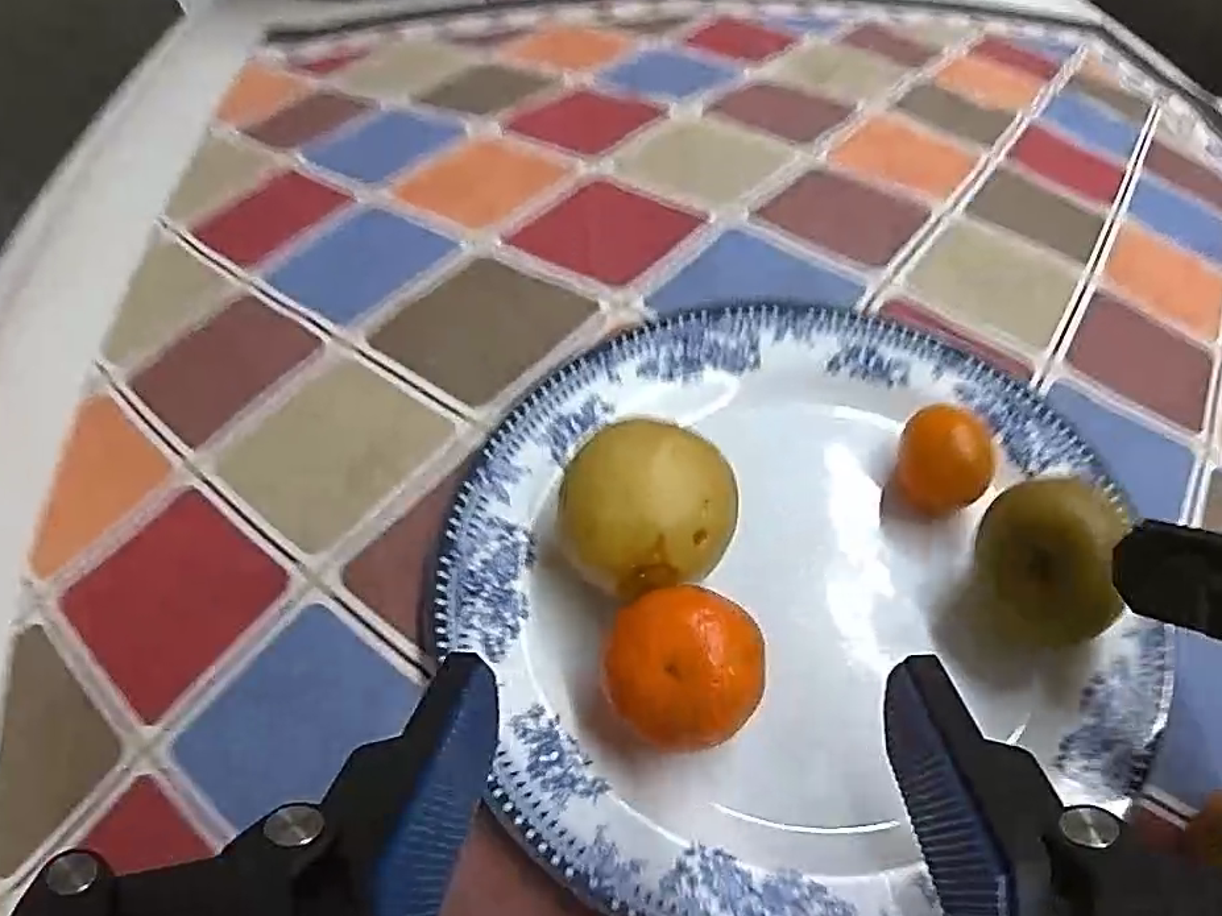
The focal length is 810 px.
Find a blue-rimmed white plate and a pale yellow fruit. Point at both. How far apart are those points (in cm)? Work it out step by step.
Blue-rimmed white plate: at (769, 850), depth ≈ 17.9 cm
Pale yellow fruit: at (645, 493), depth ≈ 19.7 cm
Difference in the image plane ≈ 9.1 cm
Depth difference = 19.7 - 17.9 = 1.8 cm
Total distance = √(difference in the image plane² + depth difference²) = √(9.1² + 1.8²) = 9.3 cm
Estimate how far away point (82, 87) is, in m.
0.533
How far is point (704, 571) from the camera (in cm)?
20.3
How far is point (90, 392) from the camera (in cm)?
26.7
